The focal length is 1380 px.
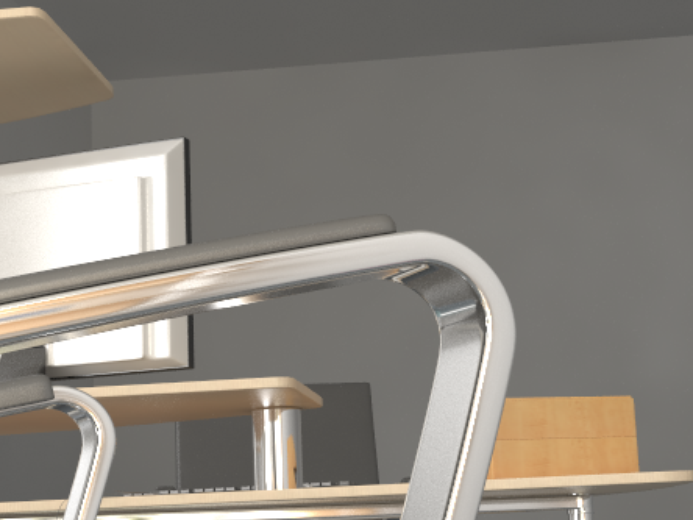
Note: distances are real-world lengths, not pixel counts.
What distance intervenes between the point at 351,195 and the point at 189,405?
464cm

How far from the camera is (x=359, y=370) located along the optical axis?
21.6 feet

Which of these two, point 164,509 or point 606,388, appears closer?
point 164,509

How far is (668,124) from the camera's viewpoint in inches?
261

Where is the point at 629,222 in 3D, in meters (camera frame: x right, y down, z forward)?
(1.34, -0.18, 6.55)

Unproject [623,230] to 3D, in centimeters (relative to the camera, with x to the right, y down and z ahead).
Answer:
(131, -14, 655)

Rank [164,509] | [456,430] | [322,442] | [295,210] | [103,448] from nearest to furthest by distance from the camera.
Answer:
[456,430], [103,448], [164,509], [322,442], [295,210]

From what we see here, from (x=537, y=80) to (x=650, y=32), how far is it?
576 millimetres

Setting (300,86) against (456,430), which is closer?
(456,430)

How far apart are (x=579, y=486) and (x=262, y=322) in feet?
15.9

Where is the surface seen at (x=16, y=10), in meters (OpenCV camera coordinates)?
(-0.50, -0.38, 2.12)

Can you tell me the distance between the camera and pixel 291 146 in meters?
6.83

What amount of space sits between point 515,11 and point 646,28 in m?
0.72

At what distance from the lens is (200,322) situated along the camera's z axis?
6710 mm

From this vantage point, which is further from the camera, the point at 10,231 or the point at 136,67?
the point at 136,67

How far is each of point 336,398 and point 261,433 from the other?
1199mm

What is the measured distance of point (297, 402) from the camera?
7.10 ft

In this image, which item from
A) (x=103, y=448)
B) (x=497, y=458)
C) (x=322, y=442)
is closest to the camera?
(x=103, y=448)

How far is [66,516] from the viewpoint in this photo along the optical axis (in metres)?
1.05

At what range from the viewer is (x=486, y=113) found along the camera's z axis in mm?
6740

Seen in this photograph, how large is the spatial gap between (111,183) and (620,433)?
2.90ft

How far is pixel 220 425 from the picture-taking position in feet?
11.0

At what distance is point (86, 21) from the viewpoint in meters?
6.22
